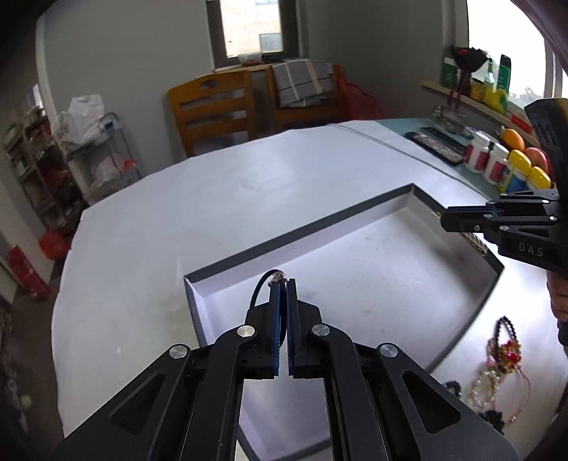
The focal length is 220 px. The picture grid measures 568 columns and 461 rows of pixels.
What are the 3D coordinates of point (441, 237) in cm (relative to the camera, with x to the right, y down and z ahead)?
(20.3, 0.3, 22.9)

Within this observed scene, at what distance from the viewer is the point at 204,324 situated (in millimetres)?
167

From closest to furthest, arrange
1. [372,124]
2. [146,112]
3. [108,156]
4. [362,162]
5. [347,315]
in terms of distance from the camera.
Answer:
[347,315]
[362,162]
[372,124]
[108,156]
[146,112]

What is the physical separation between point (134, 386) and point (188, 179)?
382 millimetres

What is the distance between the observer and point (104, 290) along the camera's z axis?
0.694 ft

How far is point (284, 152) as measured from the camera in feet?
1.328

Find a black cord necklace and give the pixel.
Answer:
(261, 289)

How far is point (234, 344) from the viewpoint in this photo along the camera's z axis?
0.068 m

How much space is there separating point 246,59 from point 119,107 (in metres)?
0.686

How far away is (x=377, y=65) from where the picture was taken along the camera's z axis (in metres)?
0.811

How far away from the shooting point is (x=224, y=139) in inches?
40.88

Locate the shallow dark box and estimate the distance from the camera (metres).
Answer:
[319, 227], 0.216 metres

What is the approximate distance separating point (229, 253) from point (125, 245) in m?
0.177

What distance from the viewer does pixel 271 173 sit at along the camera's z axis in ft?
1.164

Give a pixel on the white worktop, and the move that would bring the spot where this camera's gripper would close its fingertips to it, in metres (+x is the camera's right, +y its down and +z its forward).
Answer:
(177,227), offset (-0.150, -0.045, 0.152)

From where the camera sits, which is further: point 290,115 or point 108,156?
point 290,115

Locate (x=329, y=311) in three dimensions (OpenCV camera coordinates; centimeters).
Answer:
(4.1, 7.0, 18.6)

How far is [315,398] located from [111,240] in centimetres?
35.7

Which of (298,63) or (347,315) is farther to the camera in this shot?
(298,63)

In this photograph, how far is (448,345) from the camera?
0.476 ft
